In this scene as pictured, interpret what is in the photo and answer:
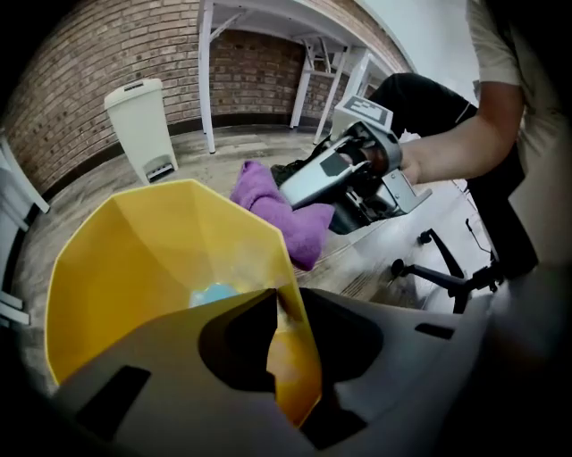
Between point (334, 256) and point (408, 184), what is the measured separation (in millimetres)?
335

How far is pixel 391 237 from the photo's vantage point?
0.52m

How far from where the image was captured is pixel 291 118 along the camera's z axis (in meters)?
1.03

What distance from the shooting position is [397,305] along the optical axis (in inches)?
13.70

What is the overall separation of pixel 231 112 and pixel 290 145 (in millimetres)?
573

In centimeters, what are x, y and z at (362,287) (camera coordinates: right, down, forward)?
(24.3, 19.9, 37.0)

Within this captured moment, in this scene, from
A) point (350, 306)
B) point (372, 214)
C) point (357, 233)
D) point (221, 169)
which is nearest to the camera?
point (350, 306)

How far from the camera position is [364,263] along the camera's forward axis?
422mm

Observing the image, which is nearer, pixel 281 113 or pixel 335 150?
pixel 335 150

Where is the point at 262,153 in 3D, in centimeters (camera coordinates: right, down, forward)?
(-13.1, -40.6, 69.8)

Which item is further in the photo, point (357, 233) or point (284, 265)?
point (357, 233)

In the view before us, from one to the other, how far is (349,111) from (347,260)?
0.41m

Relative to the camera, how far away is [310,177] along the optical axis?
11.3cm

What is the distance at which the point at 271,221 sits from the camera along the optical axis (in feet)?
0.32

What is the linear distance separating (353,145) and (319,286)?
34.8 centimetres

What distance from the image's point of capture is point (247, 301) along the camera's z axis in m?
0.07

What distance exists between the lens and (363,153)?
0.12m
